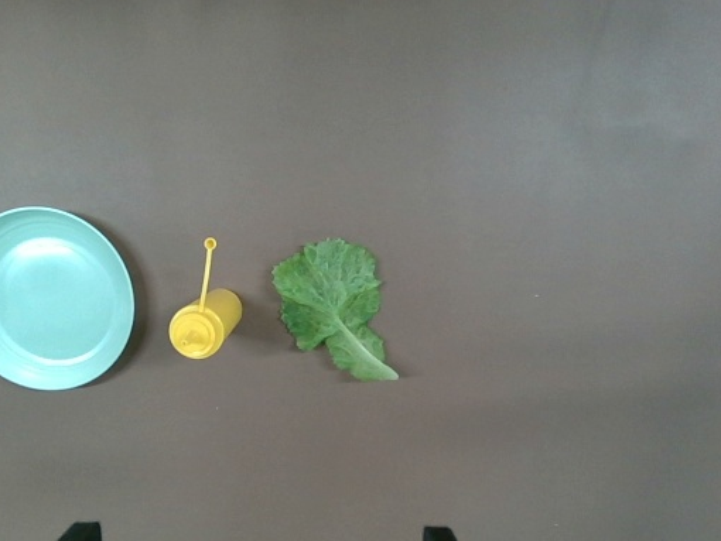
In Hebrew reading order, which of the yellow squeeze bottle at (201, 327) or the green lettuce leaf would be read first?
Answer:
the green lettuce leaf
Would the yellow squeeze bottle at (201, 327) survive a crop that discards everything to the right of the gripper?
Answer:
yes
